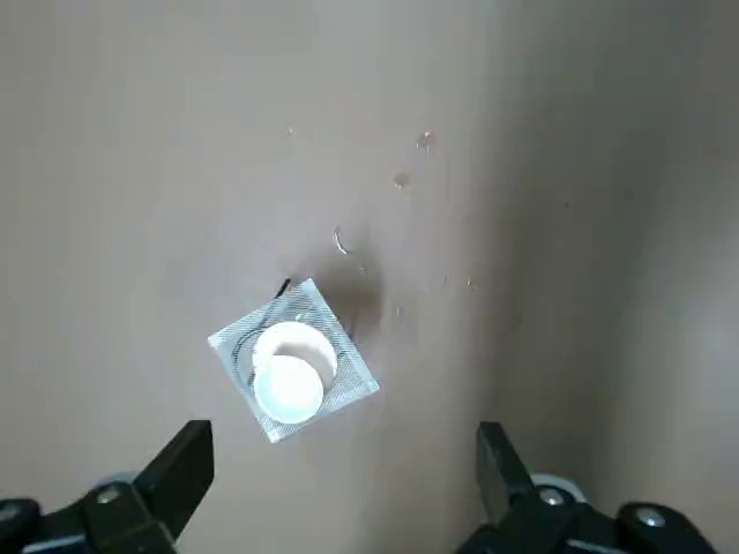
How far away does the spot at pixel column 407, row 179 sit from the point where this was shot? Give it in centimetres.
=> Looks like 52.2 centimetres.
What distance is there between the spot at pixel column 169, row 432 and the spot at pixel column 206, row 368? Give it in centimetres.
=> approx 11.2 centimetres
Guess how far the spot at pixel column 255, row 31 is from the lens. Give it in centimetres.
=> 50.7 centimetres, roughly.
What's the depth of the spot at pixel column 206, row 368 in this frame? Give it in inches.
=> It's roughly 23.2 inches from the lens.
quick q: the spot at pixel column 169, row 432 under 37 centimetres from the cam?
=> no
